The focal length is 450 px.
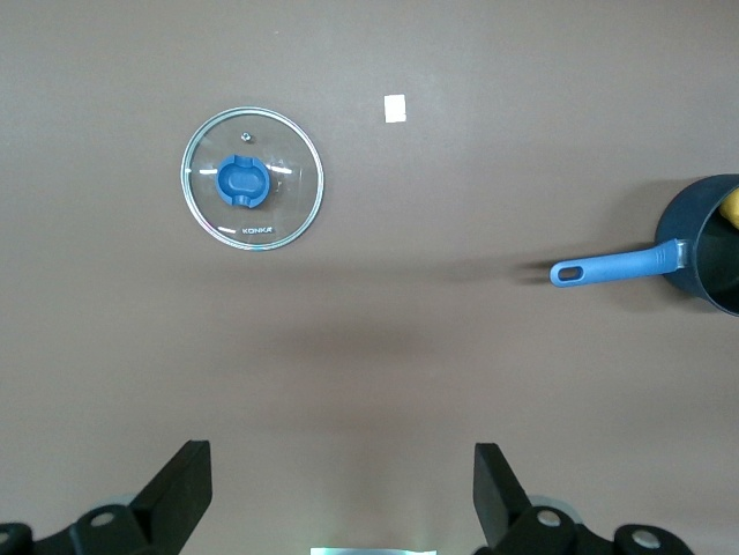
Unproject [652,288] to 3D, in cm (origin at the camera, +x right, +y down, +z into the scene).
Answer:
(37.8, 0.8, 60.0)

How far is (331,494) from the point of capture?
66.3 centimetres

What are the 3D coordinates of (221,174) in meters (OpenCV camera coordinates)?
(-0.173, -0.124, 0.509)

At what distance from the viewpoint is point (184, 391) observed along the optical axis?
621 mm

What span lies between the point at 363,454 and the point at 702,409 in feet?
1.634

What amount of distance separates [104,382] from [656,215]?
0.775 m

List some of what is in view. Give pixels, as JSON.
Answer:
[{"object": "pot", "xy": [706, 244]}, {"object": "potato", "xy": [732, 205]}]

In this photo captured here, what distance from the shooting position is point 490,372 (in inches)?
24.53

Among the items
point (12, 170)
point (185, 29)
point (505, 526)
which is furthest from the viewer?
point (12, 170)

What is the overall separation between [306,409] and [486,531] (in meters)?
0.524

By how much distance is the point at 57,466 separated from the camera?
64.4 centimetres

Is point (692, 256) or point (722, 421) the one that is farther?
point (722, 421)

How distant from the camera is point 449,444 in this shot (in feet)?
2.121

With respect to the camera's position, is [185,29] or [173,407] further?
[173,407]

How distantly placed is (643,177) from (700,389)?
0.322m

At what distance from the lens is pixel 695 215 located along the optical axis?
52.3cm

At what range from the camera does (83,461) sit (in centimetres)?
64.3

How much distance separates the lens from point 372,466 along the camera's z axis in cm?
65.3
